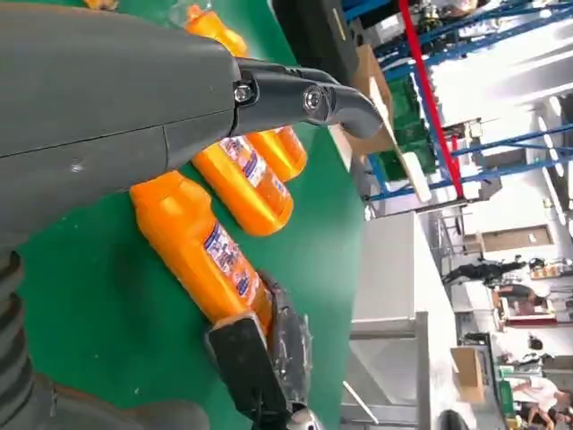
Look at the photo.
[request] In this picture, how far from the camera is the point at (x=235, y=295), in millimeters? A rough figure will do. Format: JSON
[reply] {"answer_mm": 400}
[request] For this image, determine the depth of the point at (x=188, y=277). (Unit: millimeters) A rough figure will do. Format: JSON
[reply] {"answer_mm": 384}
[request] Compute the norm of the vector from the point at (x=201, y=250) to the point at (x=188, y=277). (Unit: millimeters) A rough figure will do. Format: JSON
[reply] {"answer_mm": 31}
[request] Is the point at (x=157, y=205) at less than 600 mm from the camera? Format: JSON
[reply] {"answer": true}
